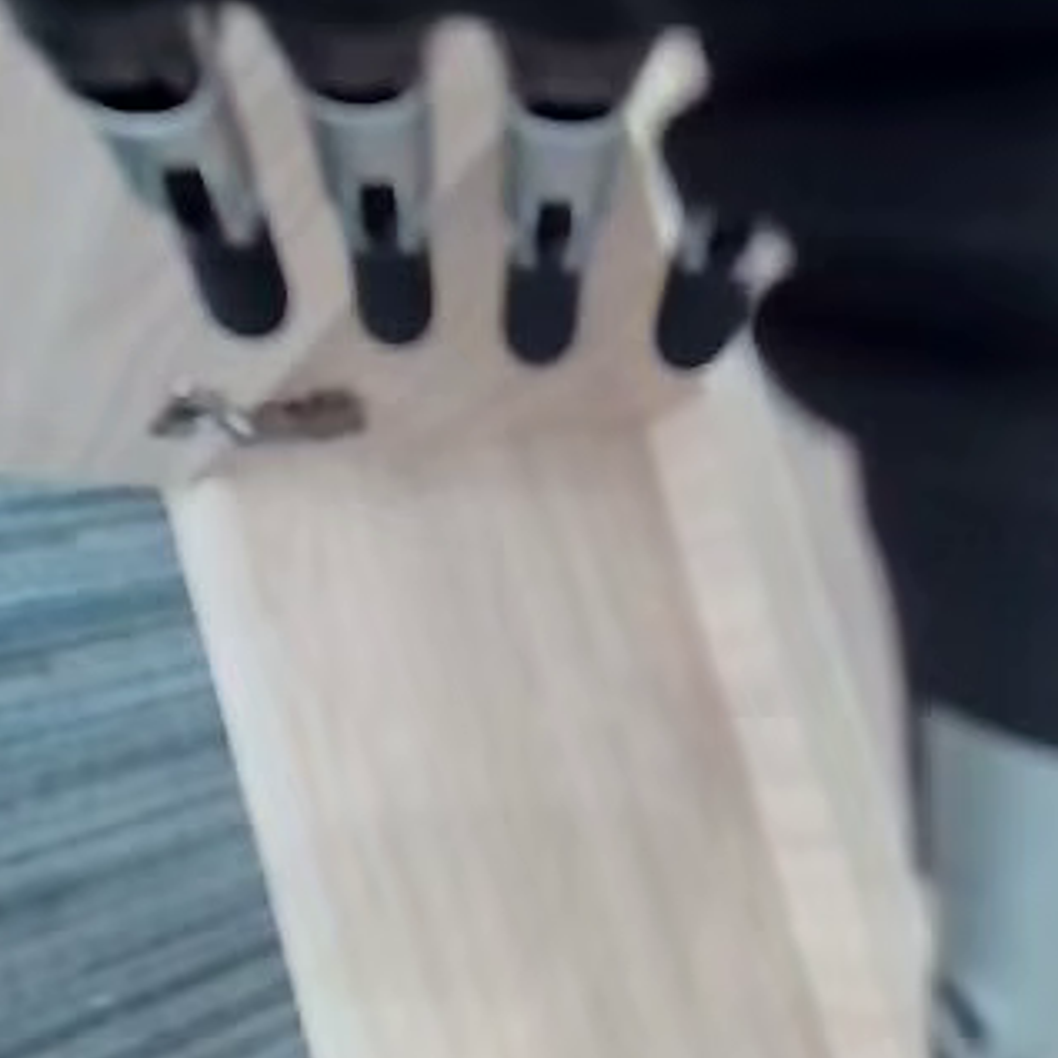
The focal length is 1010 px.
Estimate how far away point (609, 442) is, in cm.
75.4
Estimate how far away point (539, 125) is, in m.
0.11
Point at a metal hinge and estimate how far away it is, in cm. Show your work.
Location: (322, 415)
Endpoints: (158, 415), (365, 420)
Apparent size = √((365 - 158)² + (420 - 415)²) = 207 px
Physical size ≈ 10.2 cm
Depth = focal length · physical size / apparent size = 1010 · 10.2 / 207 = 49.8 cm
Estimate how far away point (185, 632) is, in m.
0.63
